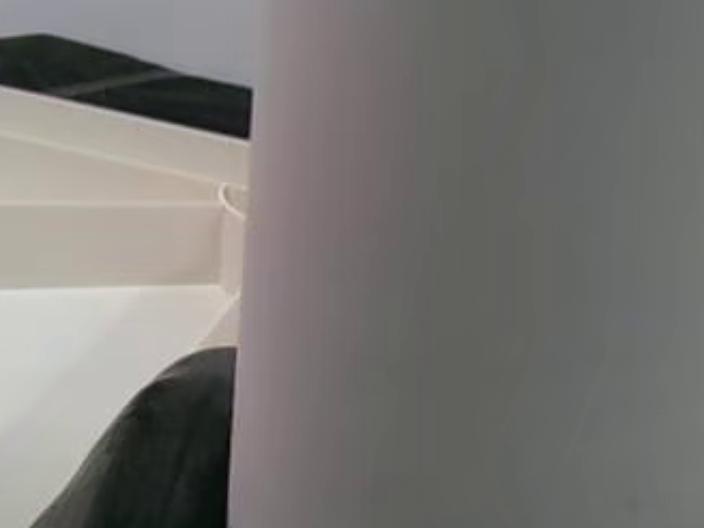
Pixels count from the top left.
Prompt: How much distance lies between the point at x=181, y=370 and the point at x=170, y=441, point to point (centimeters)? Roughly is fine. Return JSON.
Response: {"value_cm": 1}

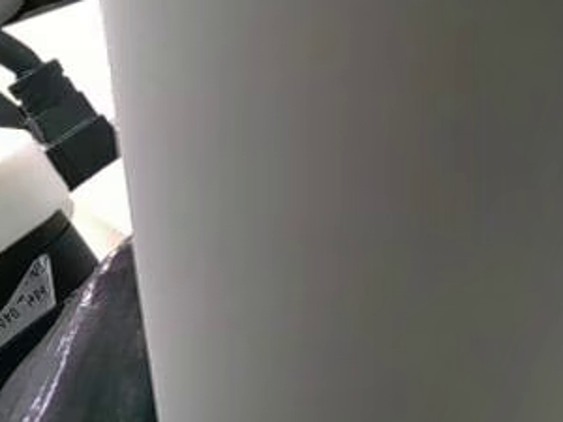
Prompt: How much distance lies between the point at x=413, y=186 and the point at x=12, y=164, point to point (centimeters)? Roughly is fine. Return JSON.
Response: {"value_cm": 9}

